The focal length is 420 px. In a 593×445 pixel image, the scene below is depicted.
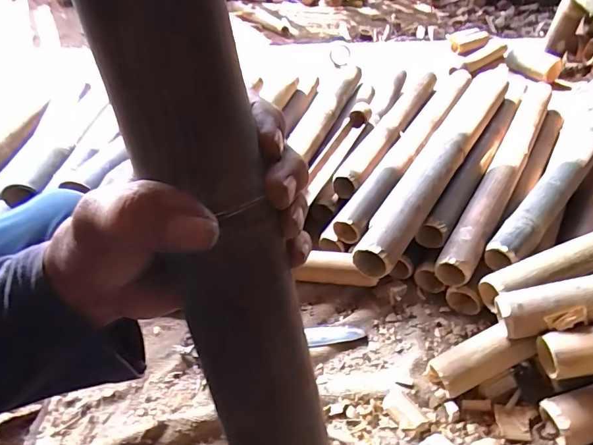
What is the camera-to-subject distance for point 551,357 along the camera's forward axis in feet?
1.564

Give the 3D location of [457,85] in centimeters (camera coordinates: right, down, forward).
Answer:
(41.1, -34.9, 104.4)

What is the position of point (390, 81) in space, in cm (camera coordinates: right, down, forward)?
(26.5, -39.5, 115.8)

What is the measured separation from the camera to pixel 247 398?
22.1 centimetres

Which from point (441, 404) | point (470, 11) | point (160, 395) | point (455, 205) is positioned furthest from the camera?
point (470, 11)

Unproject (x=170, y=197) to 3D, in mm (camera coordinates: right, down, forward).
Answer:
(-49, -10, 167)

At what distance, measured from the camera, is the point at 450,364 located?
540 millimetres

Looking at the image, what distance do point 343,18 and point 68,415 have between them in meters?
2.228

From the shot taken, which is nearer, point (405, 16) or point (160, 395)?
point (160, 395)

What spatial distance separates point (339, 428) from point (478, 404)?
18.7cm

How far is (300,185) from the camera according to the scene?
20.5 cm

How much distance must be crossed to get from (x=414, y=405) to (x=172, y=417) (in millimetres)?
323

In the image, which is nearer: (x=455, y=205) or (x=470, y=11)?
(x=455, y=205)

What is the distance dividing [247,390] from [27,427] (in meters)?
0.537

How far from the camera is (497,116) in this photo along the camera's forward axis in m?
0.878

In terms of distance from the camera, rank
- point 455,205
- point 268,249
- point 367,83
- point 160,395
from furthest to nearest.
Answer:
1. point 367,83
2. point 455,205
3. point 160,395
4. point 268,249

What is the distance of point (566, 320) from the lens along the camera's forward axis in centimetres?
47.8

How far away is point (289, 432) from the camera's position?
22.2 centimetres

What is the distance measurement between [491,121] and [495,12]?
161.4 centimetres

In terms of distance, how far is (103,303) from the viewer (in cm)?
22.8

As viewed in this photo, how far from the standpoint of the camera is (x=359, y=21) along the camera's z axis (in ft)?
7.113

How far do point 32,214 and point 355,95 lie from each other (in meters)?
0.856

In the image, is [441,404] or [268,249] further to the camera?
[441,404]
